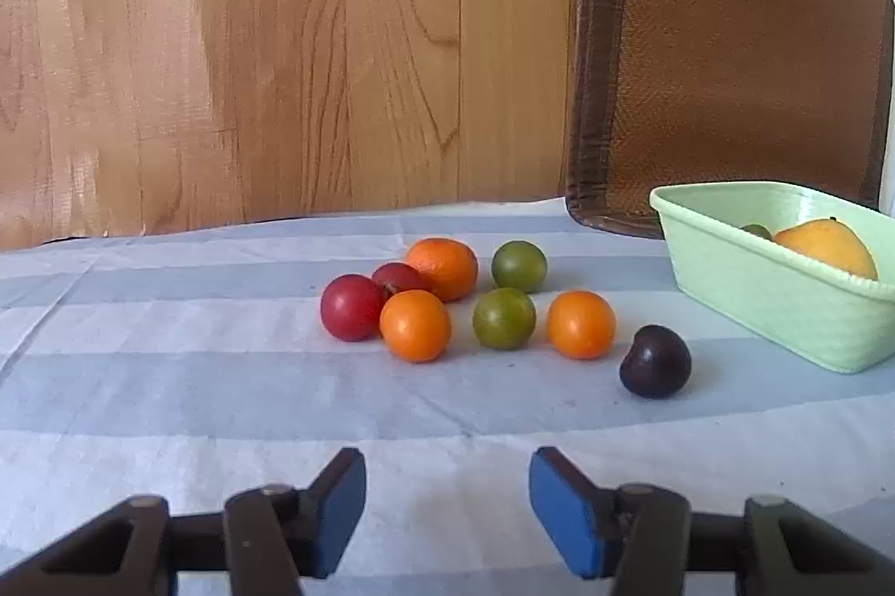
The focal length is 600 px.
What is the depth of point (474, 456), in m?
0.20
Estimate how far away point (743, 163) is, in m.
0.50
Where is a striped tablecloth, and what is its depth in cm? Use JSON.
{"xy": [42, 381], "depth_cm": 22.6}
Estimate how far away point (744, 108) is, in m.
0.48
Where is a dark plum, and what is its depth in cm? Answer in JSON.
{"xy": [655, 361], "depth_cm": 22.2}
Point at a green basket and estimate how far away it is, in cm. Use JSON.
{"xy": [803, 301], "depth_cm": 24.5}
